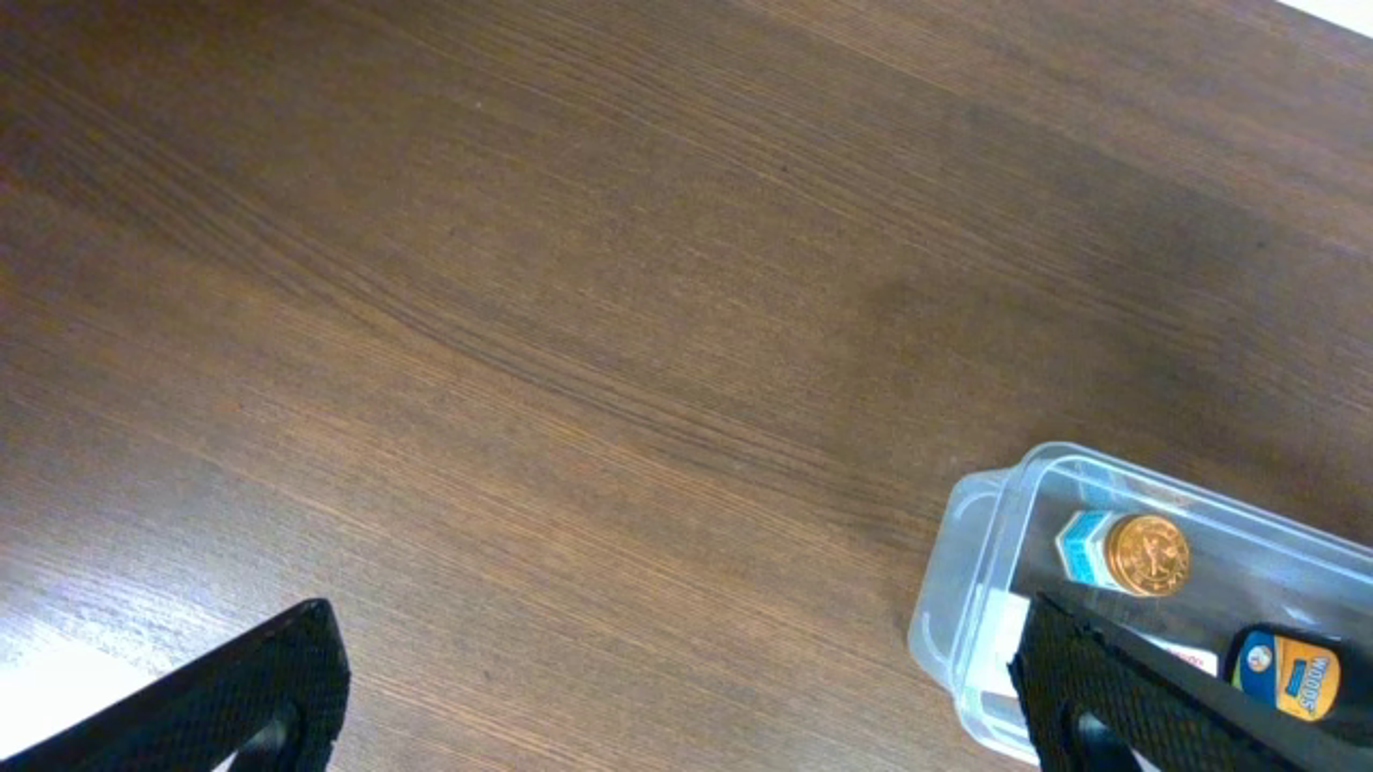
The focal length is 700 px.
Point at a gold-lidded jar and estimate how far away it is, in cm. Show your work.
Location: (1146, 543)
Endpoints: (1105, 555), (1189, 555)
Size in pixels = 1189 - 1105 = 84 px
True size ~ 4.2 cm
Distance = focal length * true size / size in pixels = 700 * 4.2 / 84 = 35.0 cm
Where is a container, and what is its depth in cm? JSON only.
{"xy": [1279, 575], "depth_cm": 39.7}
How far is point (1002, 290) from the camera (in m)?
0.42
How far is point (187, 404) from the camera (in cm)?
38.5
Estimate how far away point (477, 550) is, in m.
0.38
